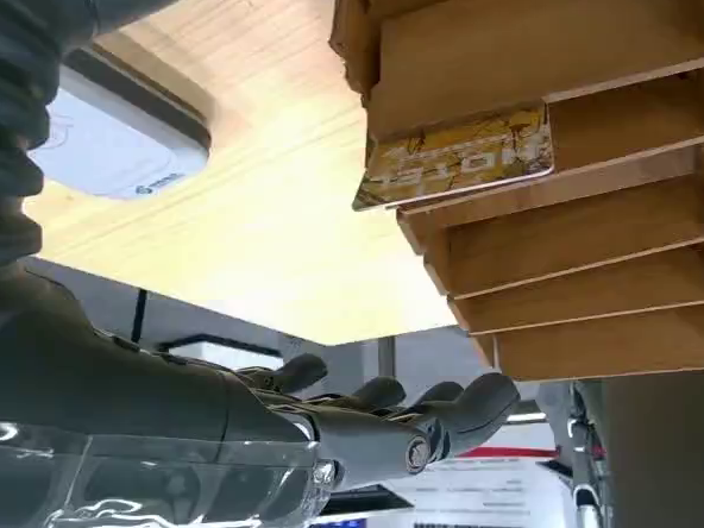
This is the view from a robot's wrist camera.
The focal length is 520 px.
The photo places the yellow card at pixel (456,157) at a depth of 141 millimeters.
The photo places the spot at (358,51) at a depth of 178 millimeters.
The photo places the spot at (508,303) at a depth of 227 millimeters.
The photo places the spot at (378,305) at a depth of 587 millimeters.
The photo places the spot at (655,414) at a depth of 263 millimeters.
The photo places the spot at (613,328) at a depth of 224 millimeters.
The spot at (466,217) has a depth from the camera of 206 millimeters.
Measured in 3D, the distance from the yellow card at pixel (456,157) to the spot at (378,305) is 453 millimeters.
